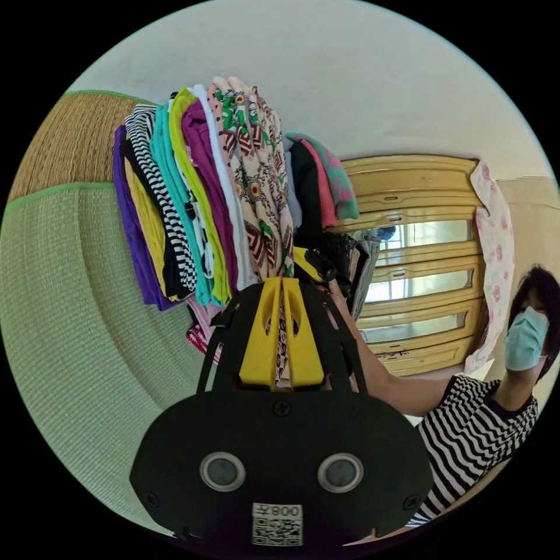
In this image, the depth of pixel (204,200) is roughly 20.5 centimeters.
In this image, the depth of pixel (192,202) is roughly 20.5 centimeters.
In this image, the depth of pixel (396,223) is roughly 91.2 centimeters.
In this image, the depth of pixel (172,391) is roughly 28.8 centimeters.
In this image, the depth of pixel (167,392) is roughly 27.2 centimeters.
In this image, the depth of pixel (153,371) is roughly 25.8 centimeters.
